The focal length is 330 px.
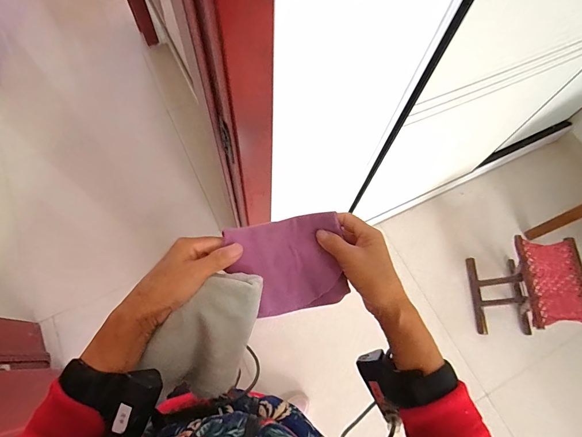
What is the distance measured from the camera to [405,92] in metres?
0.626

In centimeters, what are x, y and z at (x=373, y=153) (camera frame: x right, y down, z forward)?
(19.6, -15.3, 79.2)

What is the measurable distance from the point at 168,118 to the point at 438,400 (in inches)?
66.04

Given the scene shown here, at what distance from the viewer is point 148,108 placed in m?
1.658

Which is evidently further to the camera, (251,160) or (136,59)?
(136,59)

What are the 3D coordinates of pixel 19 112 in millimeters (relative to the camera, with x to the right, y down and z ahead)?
(-1330, -516, 1635)

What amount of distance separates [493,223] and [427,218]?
307mm

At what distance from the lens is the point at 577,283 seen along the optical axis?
1.130 metres

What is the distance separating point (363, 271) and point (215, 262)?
15.9 cm

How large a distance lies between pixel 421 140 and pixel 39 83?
77.36 inches

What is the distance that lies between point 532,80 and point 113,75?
6.195ft

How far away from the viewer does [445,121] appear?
1.518 m

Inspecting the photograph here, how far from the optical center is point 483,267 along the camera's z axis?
147.3cm

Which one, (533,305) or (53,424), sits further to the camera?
(533,305)

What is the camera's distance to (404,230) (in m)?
1.596

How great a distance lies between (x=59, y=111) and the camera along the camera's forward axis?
1.678m

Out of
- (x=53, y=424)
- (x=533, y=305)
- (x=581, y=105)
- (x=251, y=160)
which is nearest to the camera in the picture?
(x=53, y=424)

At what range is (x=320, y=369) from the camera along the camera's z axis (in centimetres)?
125.7

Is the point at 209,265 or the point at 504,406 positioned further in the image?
the point at 504,406

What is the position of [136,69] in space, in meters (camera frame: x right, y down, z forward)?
(-0.802, -0.772, 1.728)

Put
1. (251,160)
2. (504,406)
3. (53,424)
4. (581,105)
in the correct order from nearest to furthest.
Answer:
(53,424), (251,160), (504,406), (581,105)

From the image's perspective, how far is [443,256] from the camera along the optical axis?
1.545 m

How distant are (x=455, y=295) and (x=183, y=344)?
140.2 centimetres
